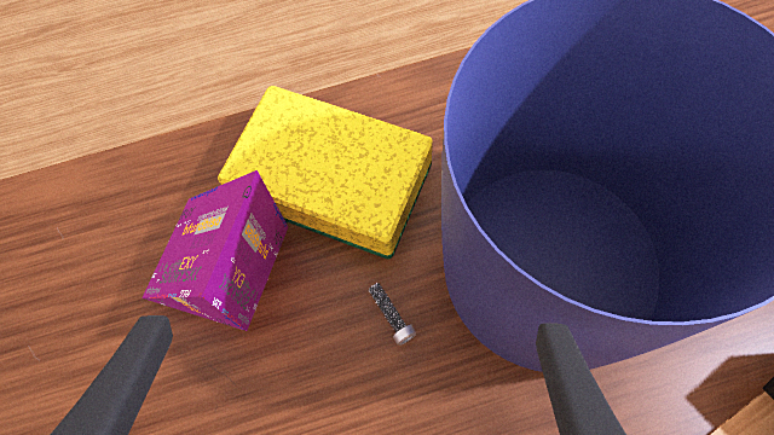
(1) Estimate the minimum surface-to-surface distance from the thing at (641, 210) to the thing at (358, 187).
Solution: about 23 mm
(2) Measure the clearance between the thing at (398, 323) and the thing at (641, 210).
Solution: about 26 mm
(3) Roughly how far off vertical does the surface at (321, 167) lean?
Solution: about 90°
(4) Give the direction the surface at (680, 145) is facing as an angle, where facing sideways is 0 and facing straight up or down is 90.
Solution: about 2°
